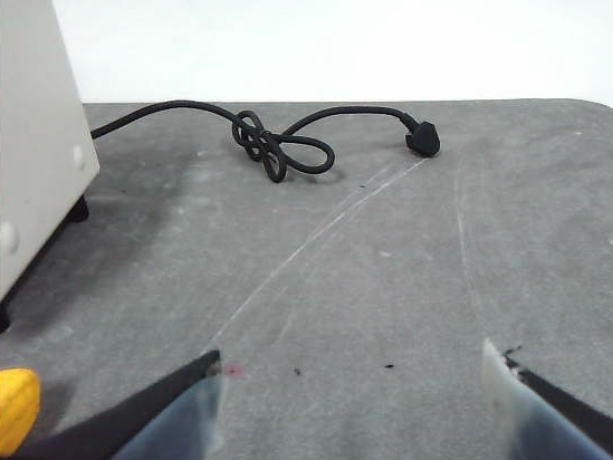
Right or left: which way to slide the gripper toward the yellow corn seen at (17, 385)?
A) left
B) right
A
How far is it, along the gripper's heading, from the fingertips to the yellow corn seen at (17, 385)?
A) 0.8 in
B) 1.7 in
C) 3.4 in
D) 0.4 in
C
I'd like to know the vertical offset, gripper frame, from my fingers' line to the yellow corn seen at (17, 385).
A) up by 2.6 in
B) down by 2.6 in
B
